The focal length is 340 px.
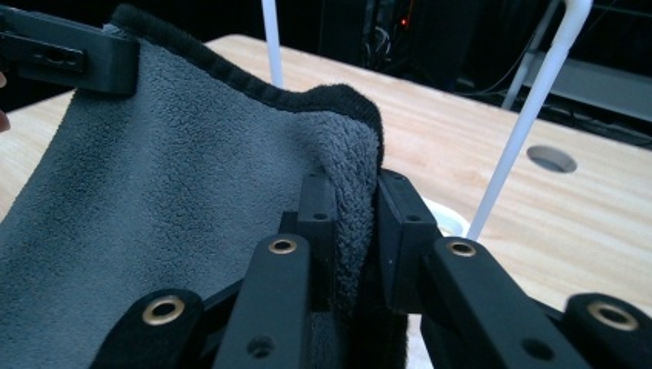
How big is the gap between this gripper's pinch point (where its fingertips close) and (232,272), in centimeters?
4.7

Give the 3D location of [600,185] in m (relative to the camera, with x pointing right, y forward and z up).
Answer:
(0.273, 0.329, -0.001)

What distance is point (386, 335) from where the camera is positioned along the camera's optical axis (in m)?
0.086

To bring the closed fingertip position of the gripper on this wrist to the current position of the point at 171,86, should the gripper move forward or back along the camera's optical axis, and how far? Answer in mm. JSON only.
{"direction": "forward", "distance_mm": 30}

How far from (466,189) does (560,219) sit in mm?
81

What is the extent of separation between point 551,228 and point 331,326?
27.5cm

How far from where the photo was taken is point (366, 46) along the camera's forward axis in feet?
5.537

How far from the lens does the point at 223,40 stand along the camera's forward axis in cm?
59.3

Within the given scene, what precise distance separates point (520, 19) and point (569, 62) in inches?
17.20

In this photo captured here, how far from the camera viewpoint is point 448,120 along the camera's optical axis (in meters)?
0.412

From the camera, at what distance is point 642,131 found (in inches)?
62.13

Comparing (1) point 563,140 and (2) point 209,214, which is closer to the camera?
(2) point 209,214

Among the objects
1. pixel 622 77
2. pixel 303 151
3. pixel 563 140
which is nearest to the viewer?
pixel 303 151

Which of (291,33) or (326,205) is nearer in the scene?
(326,205)

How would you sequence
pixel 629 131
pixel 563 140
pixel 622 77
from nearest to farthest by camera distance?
pixel 563 140 < pixel 622 77 < pixel 629 131

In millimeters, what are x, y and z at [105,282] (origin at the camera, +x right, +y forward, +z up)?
(-81, 122, -36)

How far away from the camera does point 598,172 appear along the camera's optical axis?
1.127 ft

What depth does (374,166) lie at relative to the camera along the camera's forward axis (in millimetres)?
100

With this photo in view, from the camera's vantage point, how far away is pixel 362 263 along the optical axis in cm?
8.9

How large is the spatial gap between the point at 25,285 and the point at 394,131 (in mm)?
342

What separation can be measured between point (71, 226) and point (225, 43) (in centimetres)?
52.6

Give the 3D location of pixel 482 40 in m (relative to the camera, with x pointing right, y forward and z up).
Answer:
(0.825, 1.751, 0.757)

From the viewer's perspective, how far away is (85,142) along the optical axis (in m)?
0.140

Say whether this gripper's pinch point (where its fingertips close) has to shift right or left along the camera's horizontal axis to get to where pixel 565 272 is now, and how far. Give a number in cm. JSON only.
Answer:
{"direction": "right", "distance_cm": 17.1}

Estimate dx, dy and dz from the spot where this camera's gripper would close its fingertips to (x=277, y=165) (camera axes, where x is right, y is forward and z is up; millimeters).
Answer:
(-26, 4, 13)

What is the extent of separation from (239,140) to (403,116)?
325 millimetres

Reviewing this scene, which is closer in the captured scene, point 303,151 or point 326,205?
point 326,205
